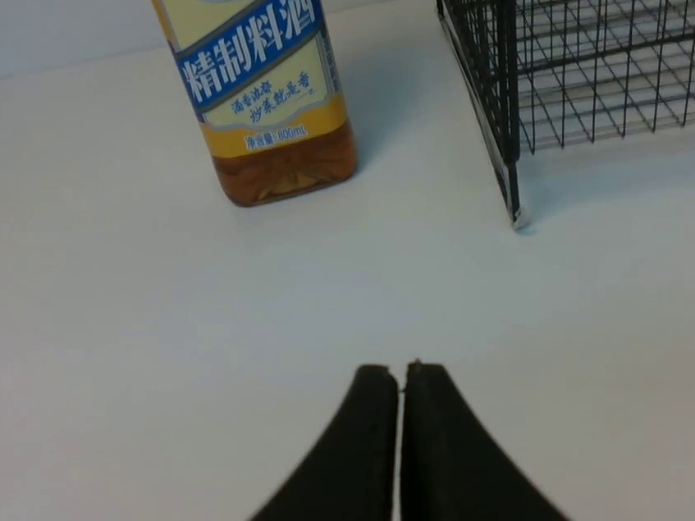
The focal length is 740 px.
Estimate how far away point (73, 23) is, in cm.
54.8
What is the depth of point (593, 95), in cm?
40.0
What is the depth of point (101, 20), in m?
0.55
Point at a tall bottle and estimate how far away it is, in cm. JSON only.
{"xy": [258, 61], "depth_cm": 35.3}
